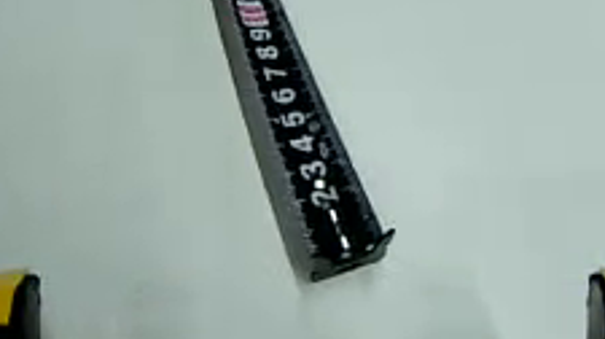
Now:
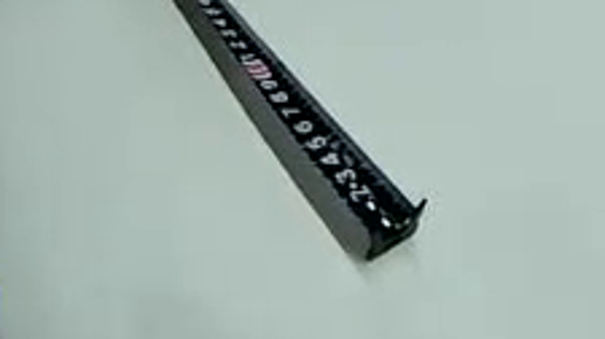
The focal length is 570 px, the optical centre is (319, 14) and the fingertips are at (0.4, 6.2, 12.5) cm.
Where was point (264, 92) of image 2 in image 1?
[250, 44]
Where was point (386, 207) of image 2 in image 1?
[350, 223]
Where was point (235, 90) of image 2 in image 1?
[223, 33]
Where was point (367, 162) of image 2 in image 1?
[343, 158]
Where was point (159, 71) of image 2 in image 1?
[158, 0]
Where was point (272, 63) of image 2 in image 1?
[273, 8]
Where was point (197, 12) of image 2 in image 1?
out of view
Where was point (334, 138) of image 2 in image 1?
[315, 118]
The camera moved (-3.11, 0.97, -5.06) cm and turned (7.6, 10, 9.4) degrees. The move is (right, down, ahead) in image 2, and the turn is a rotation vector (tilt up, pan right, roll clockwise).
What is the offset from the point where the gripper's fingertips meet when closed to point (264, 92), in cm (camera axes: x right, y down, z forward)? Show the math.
Match in image 1: (250, 44)
Lens distortion: small
Corrected for the turn = (250, 44) rotated by (-7.6, -10, -9.4) degrees = (157, 143)
Shift in x = 157 - 264 = -107 px
Pixels from centre = 157 - 319 = -162 px
Depth = (focal length * move right - pixels from centre * move ahead) / shift = (570 * (-3.11) - (-162) * (-5.06)) / (-107) = (-1772.7 - 819.72) / (-107) = -2592.42 / (-107) = 24.2 cm
Right of the camera = (x - centre x) * depth / focal length = (264 - 319) * 24.2 / 570 = -2.3 cm
Down from the camera = (y - centre y) * depth / focal length = (92 - 14) * 24.2 / 570 = 3.3 cm
Offset = (right, down, depth) - fingertips = (-2.3, 3.3, 24.2) - (0.4, 6.2, 12.5) = (-2.7, -2.9, 11.7) cm
If I closed now, would that point be between the fingertips? no
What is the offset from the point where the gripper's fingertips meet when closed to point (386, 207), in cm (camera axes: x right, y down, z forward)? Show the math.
Match in image 1: (350, 223)
Lens distortion: small
Corrected for the turn = (350, 223) rotated by (-7.6, -10, -9.4) degrees = (292, 313)
Shift in y = 313 - 207 = 106 px
Pixels from centre = 313 - 14 = 299 px
Depth = (focal length * move down - pixels from centre * move ahead) / shift = (570 * 0.97 - 299 * (-5.06)) / 106 = (552.9 - (-1512.94)) / 106 = 2065.84 / 106 = 19.5 cm
Right of the camera ~ 2.4 cm
Down from the camera ~ 6.9 cm
Offset = (right, down, depth) - fingertips = (2.4, 6.9, 19.5) - (0.4, 6.2, 12.5) = (2.0, 0.7, 7.0) cm
If I closed now, would that point be between the fingertips? no
